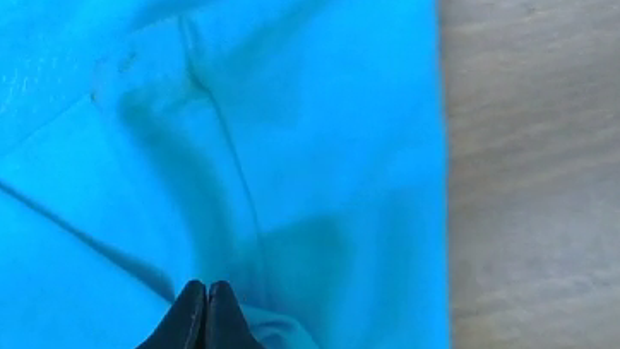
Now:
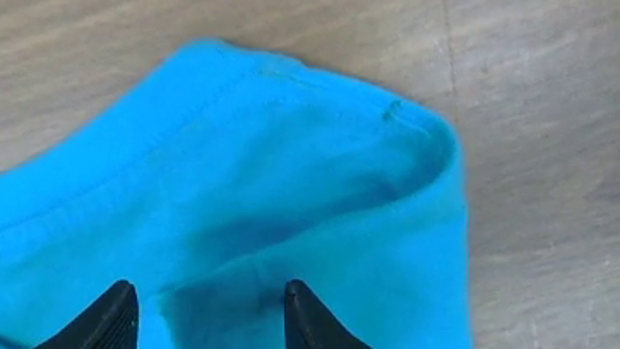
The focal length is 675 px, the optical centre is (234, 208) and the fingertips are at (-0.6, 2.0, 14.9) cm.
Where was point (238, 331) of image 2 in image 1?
[175, 116]
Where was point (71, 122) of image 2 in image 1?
out of view
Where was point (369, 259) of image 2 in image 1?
[316, 18]
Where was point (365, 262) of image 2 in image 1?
[312, 21]
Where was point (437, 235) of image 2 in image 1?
out of view
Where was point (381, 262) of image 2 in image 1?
[330, 20]
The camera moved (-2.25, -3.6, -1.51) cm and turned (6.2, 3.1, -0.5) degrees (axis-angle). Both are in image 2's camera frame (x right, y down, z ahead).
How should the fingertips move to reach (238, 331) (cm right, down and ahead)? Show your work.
Match in image 1: (175, 116)
Lens distortion: small
Without the rotation = (175, 116) rotated by (-6.2, -3.1, 0.5) degrees = (139, 189)
Disparity in y = 189 - 331 = -142 px
Pixels from centre = 189 - 208 = -19 px
Depth = (focal length * move down - pixels from centre * move ahead) / disparity = (675 * (-3.6) - (-19) * (-1.51)) / (-142) = (-2430 - 28.69) / (-142) = -2458.69 / (-142) = 17.3 cm
Right of the camera = (x - centre x) * depth / focal length = (238 - 234) * 17.3 / 675 = 0.1 cm
Down from the camera = (y - centre y) * depth / focal length = (331 - 208) * 17.3 / 675 = 3.2 cm
From the fingertips = (right, down, depth) - fingertips = (0.1, 3.2, 17.3) - (-0.6, 2.0, 14.9) = (0.7, 1.2, 2.4) cm
If I closed now, would that point be between the fingertips? no
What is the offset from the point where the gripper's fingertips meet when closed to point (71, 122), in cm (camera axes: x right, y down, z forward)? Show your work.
Match in image 1: out of view, so can't triangulate
Estimated depth ~ 17.9 cm
Right of the camera = (x - centre x) * depth / focal length = (71 - 234) * 17.9 / 675 = -4.3 cm
Down from the camera = (y - centre y) * depth / focal length = (122 - 208) * 17.9 / 675 = -2.3 cm
From the fingertips = (right, down, depth) - fingertips = (-4.3, -2.3, 17.9) - (-0.6, 2.0, 14.9) = (-3.7, -4.3, 3.0) cm
If I closed now, would that point be between the fingertips? no
